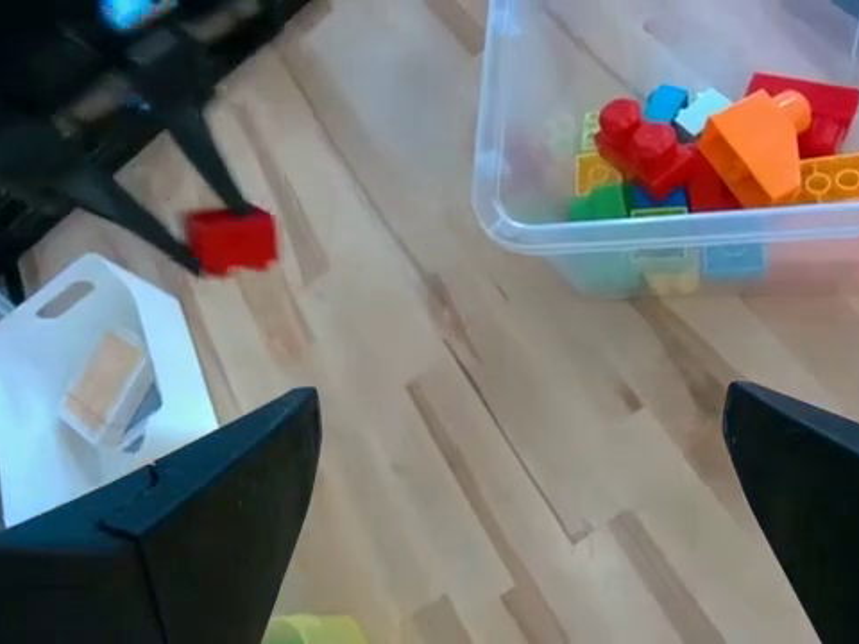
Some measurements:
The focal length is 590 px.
(1) how about the orange block at (748, 142), up or down from the gripper axis in the gripper cam?
Solution: up
(2) Looking at the image, how far left or right of the fingertips is the orange block at (748, 142) in inches?
Solution: right 5.6 inches
(3) Must the jaws be moved left so they line up with the red block at (231, 240)?
Solution: yes
(4) How far forward until the jaws are level with the orange block at (748, 142) in inches?
Solution: 9.9 inches
(5) How much approach distance remains between the fingertips and the red block at (231, 240) in inches?
Solution: 5.7 inches
